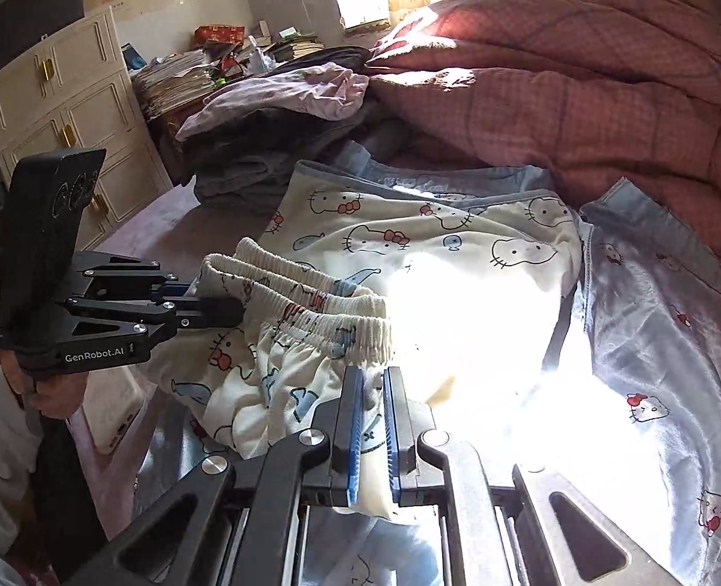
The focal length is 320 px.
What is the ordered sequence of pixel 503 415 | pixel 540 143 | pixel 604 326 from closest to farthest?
1. pixel 503 415
2. pixel 604 326
3. pixel 540 143

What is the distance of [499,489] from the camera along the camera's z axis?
0.060 meters

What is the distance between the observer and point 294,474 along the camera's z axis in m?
0.065

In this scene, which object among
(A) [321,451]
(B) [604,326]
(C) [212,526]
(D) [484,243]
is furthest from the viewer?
(D) [484,243]

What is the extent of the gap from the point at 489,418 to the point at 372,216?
213mm

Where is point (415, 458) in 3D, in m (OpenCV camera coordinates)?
(0.014, 0.043, 0.074)

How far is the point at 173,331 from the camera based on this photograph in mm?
153

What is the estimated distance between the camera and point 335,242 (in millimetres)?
277

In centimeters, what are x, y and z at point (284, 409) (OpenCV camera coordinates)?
(-3.4, 5.2, 13.2)

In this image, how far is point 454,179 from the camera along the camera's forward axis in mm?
345

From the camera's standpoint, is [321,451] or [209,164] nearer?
[321,451]

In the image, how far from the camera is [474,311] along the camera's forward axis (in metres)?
0.173

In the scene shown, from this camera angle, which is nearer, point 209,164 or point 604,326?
point 604,326

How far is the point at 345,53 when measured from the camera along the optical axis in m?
0.403

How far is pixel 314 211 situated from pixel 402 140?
8.99 inches

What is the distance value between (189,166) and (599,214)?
540 millimetres

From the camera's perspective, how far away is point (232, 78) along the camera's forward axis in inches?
43.36

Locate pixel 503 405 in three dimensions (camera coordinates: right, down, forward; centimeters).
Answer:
(6.6, 5.2, 12.9)

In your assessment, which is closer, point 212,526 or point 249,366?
point 212,526

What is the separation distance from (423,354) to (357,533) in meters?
0.092

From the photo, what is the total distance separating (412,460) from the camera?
0.073m

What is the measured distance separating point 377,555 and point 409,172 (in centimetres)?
38.9

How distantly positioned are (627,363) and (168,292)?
0.969 feet
